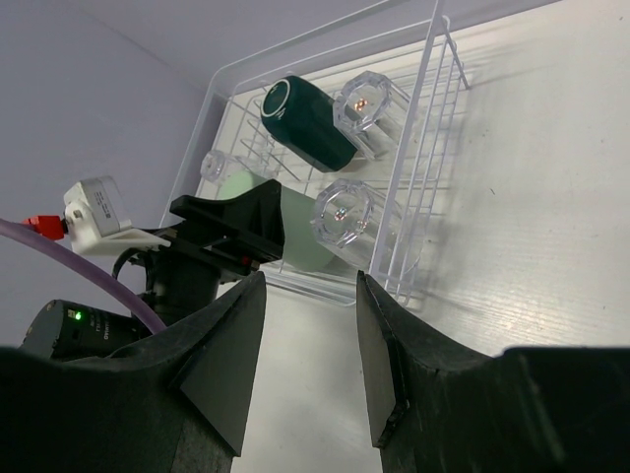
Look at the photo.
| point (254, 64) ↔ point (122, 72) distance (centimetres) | 25 |
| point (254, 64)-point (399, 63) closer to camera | point (399, 63) |
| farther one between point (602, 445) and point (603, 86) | point (603, 86) |
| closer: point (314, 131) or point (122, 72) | point (314, 131) |
